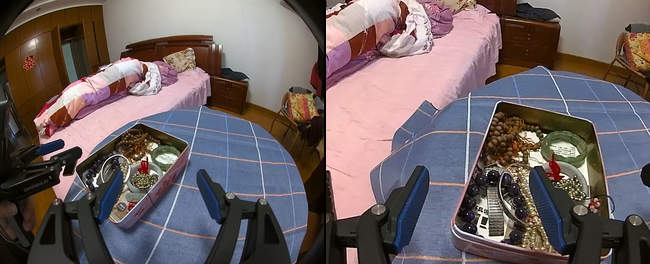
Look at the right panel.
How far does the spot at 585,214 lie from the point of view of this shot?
About 72mm
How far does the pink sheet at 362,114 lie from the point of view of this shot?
About 522mm
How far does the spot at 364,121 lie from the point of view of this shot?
About 502mm
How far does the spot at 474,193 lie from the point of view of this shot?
About 195mm
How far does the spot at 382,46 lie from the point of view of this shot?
About 808mm
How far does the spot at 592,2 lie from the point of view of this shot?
About 1550mm
